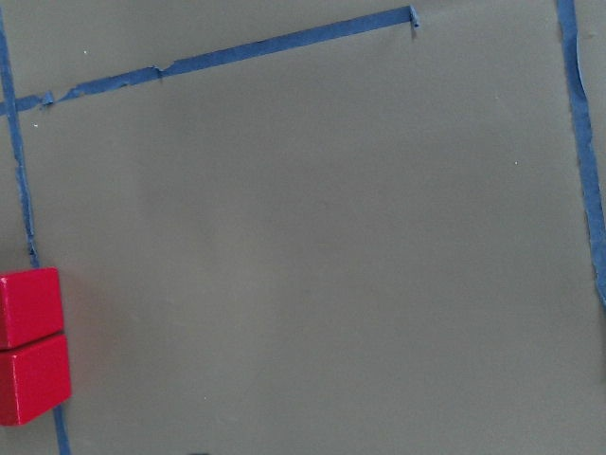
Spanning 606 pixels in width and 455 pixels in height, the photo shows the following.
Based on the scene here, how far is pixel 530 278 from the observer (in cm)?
27.8

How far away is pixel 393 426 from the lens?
298mm

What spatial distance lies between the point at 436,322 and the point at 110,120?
0.274 metres

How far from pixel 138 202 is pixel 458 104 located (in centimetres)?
23.4

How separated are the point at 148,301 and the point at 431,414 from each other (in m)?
0.216

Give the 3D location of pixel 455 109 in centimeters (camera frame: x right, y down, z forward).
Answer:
(9.8, -7.5, 28.2)

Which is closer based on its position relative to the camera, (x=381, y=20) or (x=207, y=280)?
(x=381, y=20)

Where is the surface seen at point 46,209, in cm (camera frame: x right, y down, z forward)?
(-19.9, -1.3, 33.8)

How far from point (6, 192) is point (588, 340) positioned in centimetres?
43.0

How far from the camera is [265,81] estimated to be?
304mm

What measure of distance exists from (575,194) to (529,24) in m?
0.110

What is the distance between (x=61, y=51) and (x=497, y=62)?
1.026ft

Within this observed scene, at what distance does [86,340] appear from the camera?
33.7 centimetres

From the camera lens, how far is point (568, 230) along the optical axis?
10.76 inches

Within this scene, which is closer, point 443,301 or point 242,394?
point 443,301

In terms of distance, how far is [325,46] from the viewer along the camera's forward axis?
0.296m

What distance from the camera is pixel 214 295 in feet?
1.040

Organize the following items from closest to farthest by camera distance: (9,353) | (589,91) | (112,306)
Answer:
(589,91)
(9,353)
(112,306)

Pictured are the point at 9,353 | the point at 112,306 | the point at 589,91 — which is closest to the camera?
the point at 589,91

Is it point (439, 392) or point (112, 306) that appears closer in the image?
point (439, 392)

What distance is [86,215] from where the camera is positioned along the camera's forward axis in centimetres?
33.2

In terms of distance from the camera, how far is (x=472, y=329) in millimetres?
286

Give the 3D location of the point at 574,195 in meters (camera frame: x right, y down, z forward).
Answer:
(0.168, -0.019, 0.272)
